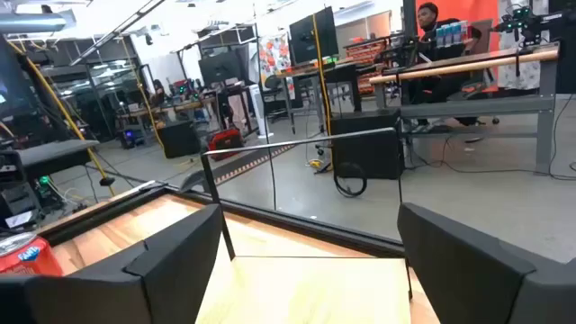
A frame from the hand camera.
Gripper-to-red can seen at (27, 256) alignment offset, please. I need it in centimetres.
left by 31.0 centimetres, then down by 16.2 centimetres
Is the red can seen at (27, 256) beyond where the jaws end up after a 7 centimetres advance along their pointing direction?
yes
